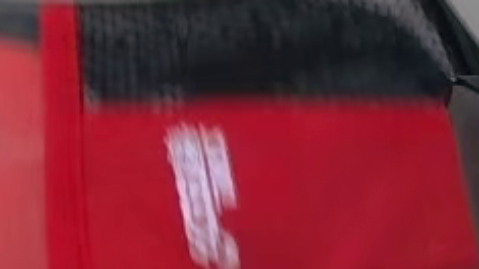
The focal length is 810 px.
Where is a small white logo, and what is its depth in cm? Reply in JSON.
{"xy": [196, 151], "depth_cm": 22.2}
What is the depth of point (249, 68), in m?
0.241
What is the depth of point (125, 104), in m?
0.234
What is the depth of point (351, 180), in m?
0.213
